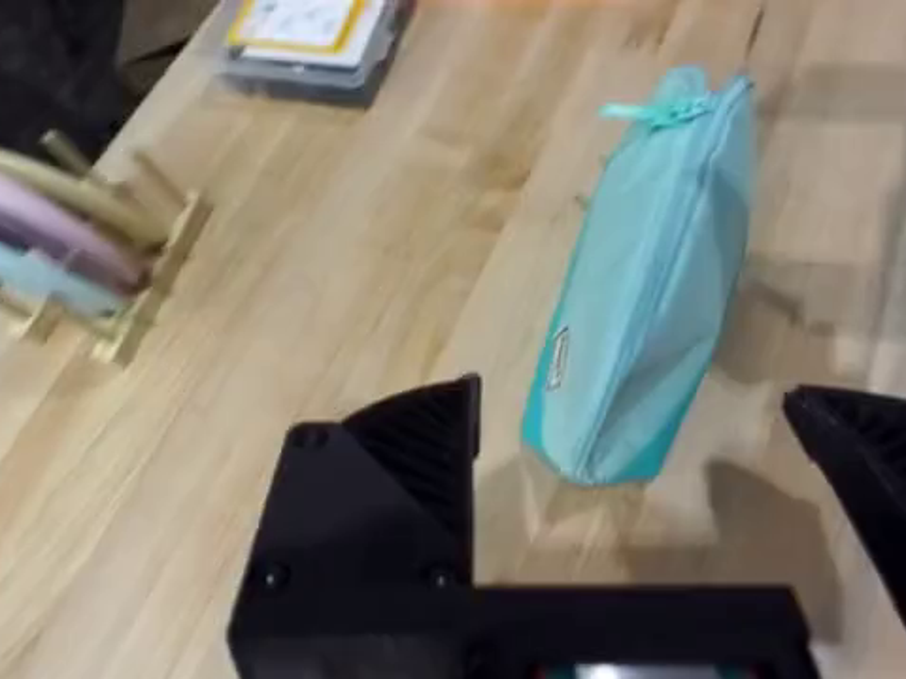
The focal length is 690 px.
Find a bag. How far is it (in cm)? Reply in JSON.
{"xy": [659, 253], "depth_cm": 32.0}
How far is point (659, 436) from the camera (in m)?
0.352
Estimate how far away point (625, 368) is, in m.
0.307
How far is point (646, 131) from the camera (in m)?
0.382
